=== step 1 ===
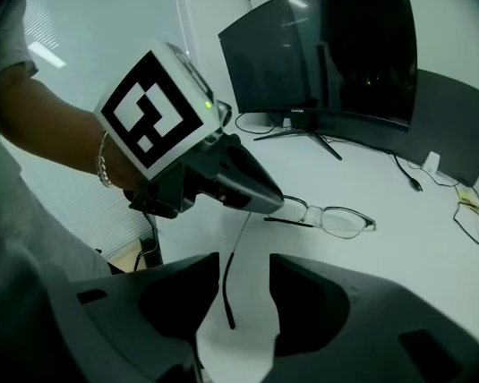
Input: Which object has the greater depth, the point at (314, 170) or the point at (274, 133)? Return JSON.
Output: {"result": "point at (274, 133)"}
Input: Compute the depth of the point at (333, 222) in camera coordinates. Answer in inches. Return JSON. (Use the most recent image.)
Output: {"result_in": 7.2}
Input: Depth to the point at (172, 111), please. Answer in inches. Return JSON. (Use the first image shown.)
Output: {"result_in": 3.1}
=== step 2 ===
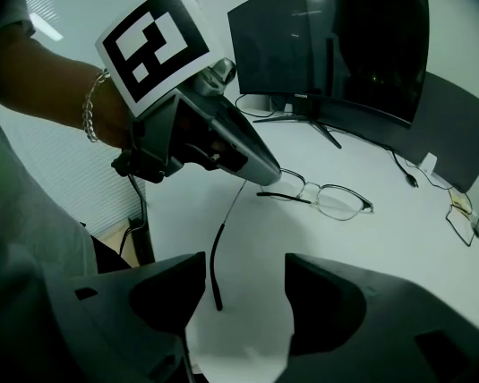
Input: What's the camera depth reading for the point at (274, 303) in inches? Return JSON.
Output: {"result_in": 4.3}
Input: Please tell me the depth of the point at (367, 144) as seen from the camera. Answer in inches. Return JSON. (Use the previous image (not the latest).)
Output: {"result_in": 13.0}
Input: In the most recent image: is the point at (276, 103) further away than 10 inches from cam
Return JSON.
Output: {"result": true}
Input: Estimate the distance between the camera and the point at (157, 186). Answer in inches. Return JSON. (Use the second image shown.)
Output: {"result_in": 10.8}
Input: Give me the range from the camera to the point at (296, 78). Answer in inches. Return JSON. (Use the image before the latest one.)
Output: {"result_in": 12.1}
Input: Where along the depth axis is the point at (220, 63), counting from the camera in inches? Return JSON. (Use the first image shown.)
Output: {"result_in": 23.3}
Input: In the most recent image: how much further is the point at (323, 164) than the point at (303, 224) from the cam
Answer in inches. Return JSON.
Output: {"result_in": 3.6}
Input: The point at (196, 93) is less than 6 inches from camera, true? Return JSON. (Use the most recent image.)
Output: {"result": true}
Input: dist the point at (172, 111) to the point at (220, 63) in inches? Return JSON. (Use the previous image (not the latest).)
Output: {"result_in": 33.4}
